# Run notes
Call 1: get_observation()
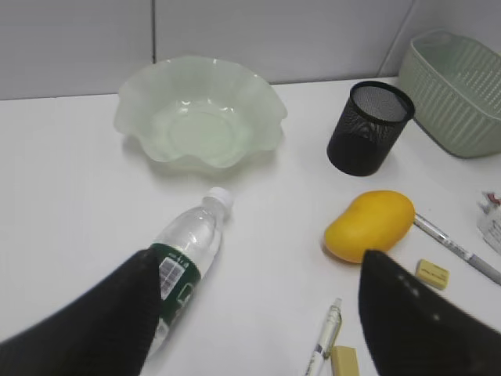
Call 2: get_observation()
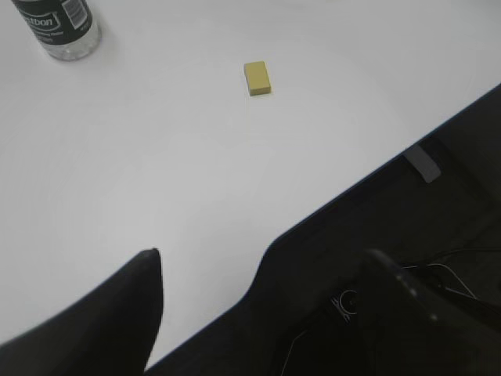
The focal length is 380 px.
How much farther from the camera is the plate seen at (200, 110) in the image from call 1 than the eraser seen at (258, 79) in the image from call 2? 0.181 metres
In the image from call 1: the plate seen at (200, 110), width 0.207 metres
